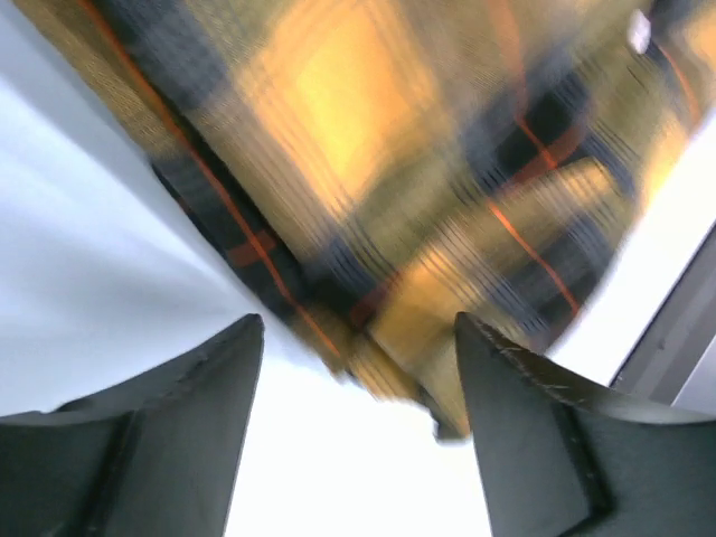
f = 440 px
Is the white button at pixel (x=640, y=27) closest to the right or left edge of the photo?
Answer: right
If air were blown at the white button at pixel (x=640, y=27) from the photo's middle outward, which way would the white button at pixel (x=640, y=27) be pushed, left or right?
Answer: right
